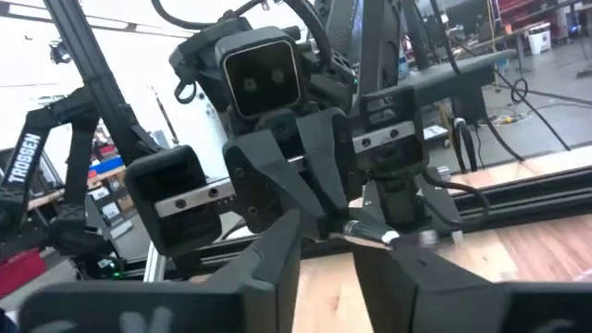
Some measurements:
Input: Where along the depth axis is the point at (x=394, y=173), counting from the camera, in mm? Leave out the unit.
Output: 214
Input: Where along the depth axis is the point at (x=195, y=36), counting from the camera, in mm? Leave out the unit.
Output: 225
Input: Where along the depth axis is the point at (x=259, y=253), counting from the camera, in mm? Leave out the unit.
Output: 71
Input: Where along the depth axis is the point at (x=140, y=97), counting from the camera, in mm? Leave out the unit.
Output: 3666
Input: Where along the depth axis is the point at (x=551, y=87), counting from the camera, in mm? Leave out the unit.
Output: 3195
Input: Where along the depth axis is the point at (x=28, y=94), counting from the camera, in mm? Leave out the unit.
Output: 3476
